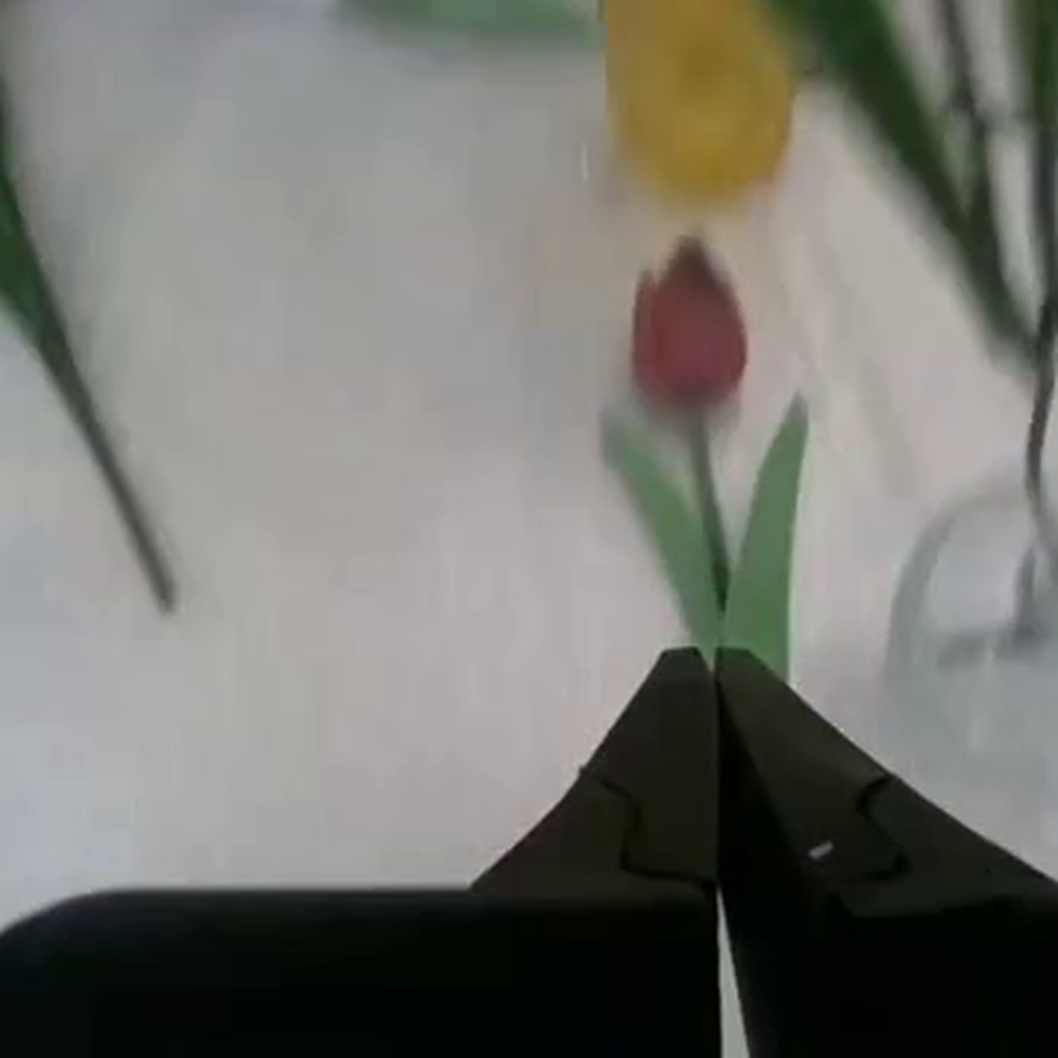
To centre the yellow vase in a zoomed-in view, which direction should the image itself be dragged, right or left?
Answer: left
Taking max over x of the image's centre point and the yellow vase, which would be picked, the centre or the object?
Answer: the object
